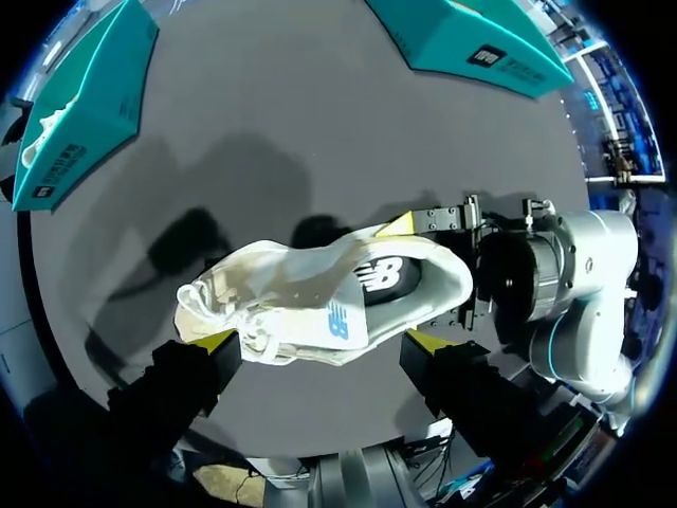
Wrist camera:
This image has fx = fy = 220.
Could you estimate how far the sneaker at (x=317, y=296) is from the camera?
14.4 centimetres
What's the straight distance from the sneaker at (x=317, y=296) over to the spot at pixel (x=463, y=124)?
30.9 centimetres
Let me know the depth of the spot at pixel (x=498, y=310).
28.4 centimetres
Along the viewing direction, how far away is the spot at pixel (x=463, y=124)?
24.2 centimetres
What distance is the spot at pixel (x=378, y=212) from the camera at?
24.7 centimetres
